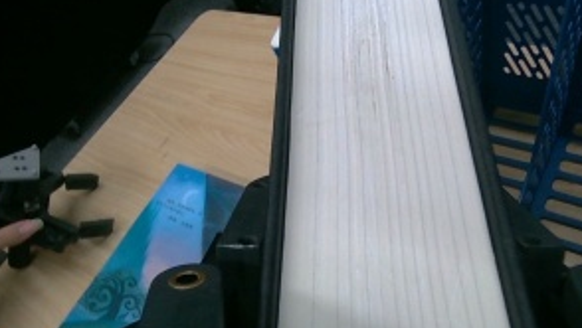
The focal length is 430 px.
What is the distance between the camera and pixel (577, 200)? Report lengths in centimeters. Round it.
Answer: 37 centimeters
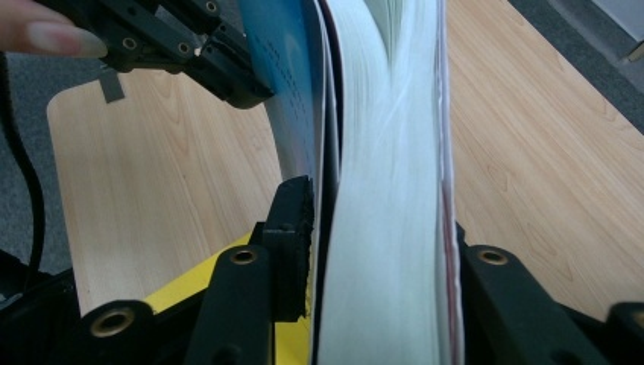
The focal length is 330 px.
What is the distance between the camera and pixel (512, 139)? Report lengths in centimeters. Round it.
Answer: 36 centimeters
